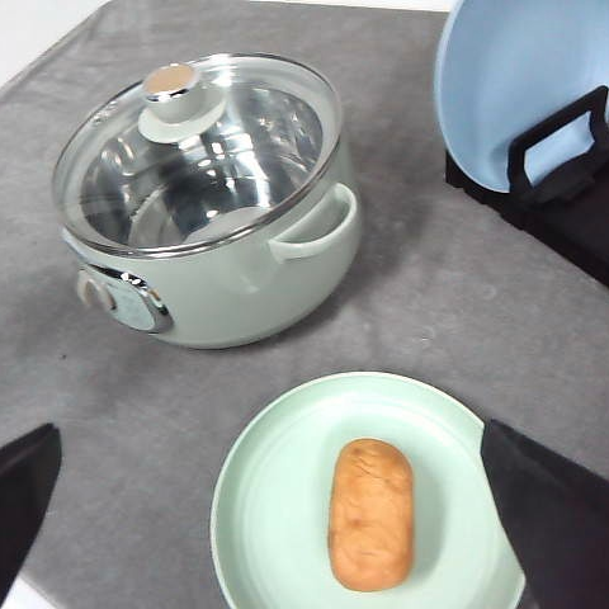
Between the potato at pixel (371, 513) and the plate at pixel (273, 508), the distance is 3.4 inches.
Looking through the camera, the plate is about 15.6 inches away.
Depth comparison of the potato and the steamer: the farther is the steamer.
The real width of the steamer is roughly 8.9 inches.
